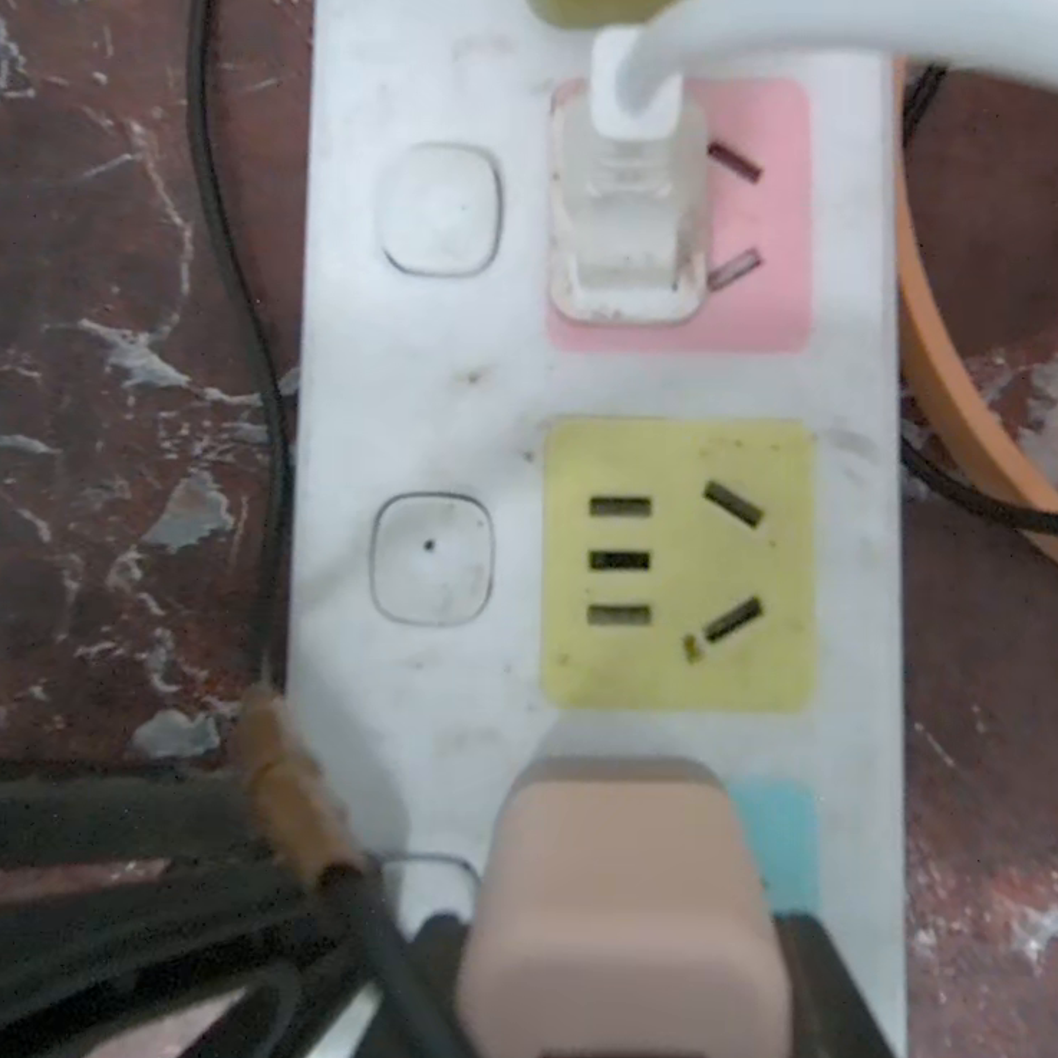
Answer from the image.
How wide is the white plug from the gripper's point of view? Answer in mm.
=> 18 mm.
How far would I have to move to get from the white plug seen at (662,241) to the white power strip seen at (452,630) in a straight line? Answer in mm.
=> 52 mm.
